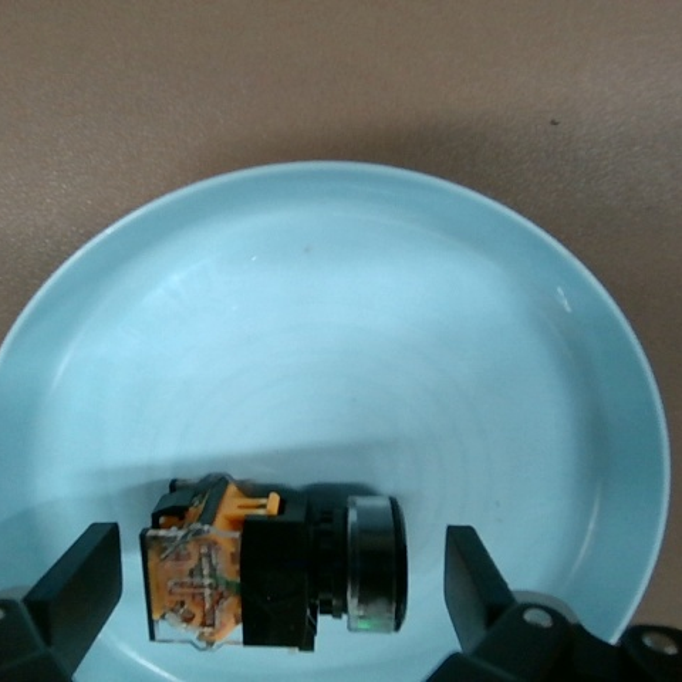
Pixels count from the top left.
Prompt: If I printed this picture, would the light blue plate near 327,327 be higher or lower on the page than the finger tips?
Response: higher

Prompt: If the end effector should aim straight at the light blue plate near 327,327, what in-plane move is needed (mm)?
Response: 13 right; 69 up

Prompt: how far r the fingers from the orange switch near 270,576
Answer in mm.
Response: 28

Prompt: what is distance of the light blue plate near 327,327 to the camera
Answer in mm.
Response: 148

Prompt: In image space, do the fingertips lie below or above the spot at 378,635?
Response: above

